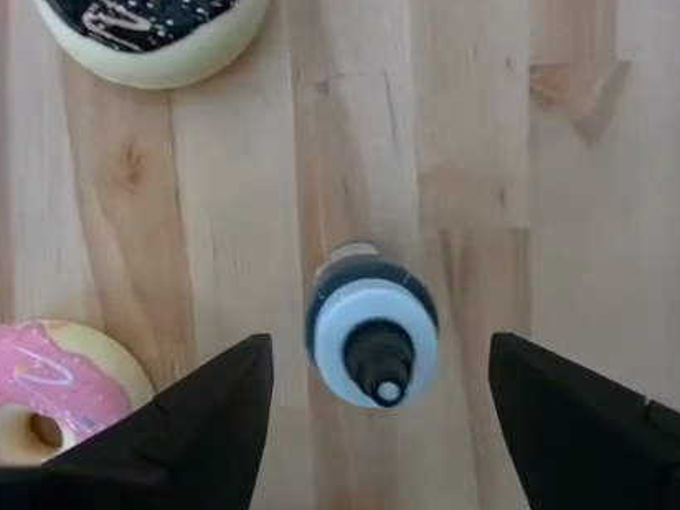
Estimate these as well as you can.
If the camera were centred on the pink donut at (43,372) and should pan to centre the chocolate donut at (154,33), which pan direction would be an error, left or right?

left

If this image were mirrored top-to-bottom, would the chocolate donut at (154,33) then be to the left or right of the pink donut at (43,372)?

right

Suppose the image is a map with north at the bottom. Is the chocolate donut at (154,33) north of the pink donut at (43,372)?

no

